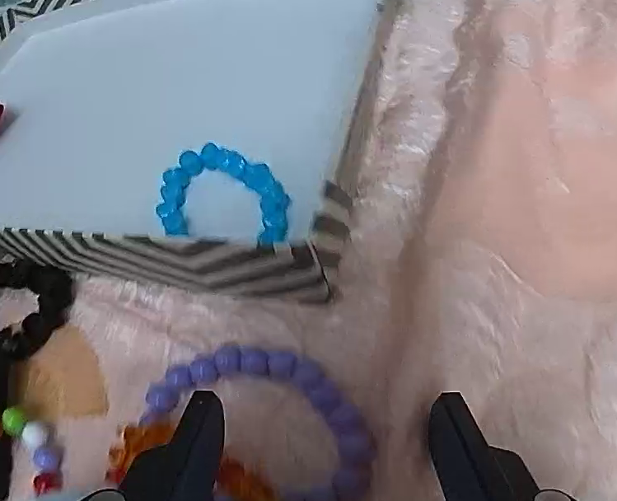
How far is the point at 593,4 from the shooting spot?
8.76 inches

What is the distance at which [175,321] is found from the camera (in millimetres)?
178

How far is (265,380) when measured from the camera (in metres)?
0.155

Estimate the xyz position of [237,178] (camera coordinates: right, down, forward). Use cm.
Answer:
(-2.9, -2.9, 20.4)

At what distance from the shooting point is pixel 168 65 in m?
0.275

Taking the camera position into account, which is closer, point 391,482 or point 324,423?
point 391,482

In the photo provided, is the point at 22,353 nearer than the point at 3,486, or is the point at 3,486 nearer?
the point at 3,486

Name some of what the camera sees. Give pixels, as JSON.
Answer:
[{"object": "purple bead bracelet", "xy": [303, 417]}]

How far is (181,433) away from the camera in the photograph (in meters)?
0.098

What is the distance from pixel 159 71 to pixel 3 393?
19.6cm

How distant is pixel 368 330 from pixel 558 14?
0.194 metres

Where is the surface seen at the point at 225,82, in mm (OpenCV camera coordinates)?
(-43, -87, 250)

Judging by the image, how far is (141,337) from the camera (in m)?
0.177

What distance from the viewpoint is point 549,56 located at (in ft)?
0.656

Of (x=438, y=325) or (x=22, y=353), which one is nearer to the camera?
(x=438, y=325)

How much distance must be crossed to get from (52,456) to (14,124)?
0.771ft

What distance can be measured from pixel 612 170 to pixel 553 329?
0.078 meters

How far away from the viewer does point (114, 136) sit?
24.9 centimetres
